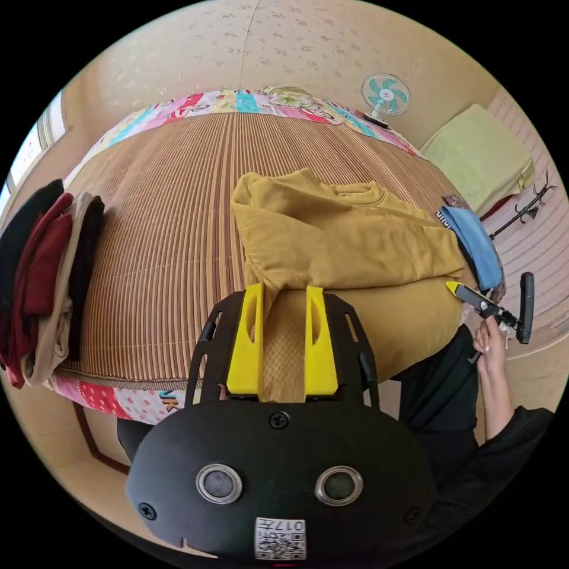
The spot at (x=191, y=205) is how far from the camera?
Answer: Maybe 20.8 cm.
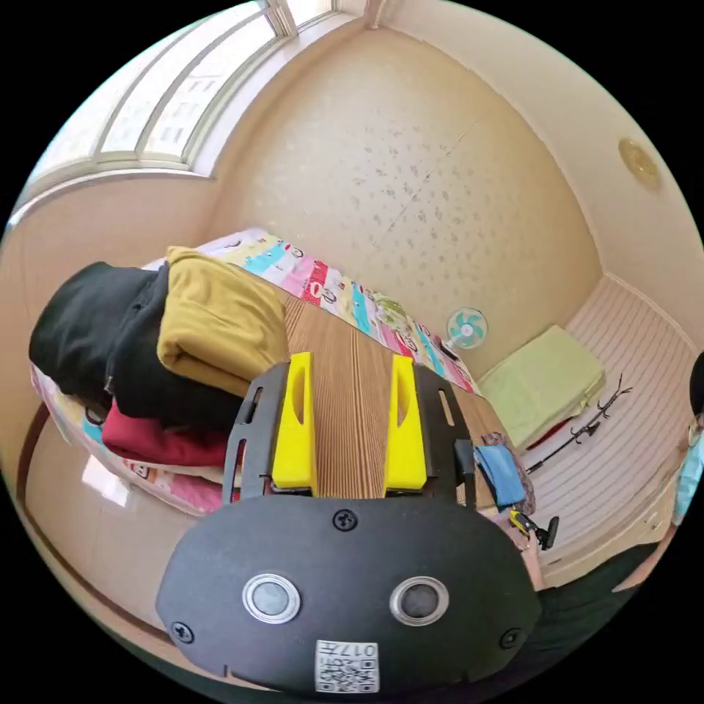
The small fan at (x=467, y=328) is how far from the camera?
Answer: Maybe 151.9 cm.
